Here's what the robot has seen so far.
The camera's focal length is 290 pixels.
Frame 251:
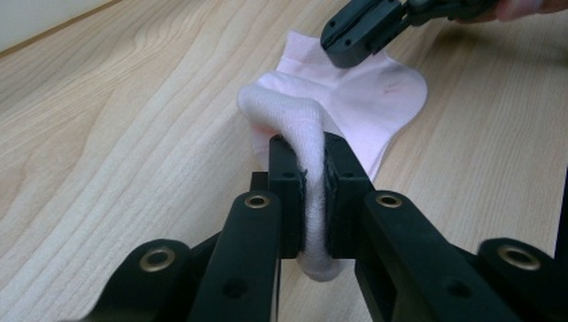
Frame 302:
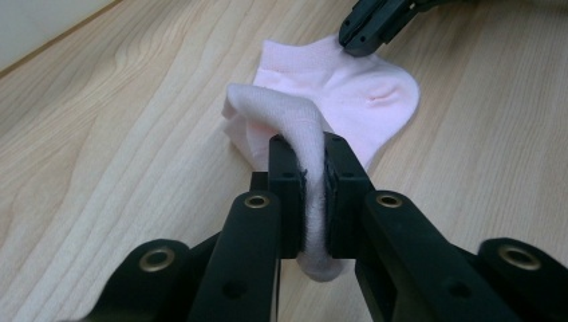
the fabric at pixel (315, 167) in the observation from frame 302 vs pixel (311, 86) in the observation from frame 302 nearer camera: The fabric at pixel (315, 167) in the observation from frame 302.
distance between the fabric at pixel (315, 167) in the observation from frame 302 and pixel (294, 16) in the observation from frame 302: 159 mm.
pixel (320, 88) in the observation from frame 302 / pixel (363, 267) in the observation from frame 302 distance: 123 mm.
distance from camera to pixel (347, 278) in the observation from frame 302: 138 mm.
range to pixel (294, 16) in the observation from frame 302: 210 mm.
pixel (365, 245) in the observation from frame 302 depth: 78 mm.
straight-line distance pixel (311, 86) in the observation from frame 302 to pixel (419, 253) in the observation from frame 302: 137 mm.
